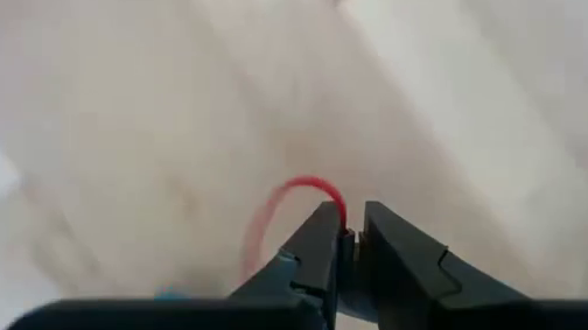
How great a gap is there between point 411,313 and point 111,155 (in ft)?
0.446

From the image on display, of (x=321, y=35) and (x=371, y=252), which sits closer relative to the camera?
(x=371, y=252)

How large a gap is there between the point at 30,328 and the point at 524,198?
6.56 inches

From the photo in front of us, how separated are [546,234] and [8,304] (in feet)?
0.749

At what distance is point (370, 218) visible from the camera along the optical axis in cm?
9.2

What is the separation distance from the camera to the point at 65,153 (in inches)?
6.34

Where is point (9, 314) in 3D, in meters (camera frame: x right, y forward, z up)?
(-0.119, 0.170, -0.063)

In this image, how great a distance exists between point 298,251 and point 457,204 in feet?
0.348

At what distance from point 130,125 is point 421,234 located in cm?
12.7

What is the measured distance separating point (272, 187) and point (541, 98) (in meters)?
0.117

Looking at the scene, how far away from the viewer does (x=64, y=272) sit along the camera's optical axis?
16.6cm

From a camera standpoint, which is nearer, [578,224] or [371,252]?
[371,252]

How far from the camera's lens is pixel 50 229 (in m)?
0.165

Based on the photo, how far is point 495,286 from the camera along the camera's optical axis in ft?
0.196

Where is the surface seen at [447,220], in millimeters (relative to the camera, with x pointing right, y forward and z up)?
(64, 155, -23)

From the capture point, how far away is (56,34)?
0.156 m

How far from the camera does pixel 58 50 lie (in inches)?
6.18

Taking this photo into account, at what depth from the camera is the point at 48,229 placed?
0.541 ft

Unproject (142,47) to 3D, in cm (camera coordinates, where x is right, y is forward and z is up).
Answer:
(-6.0, 15.5, 4.7)

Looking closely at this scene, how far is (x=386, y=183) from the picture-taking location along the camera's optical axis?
0.155m
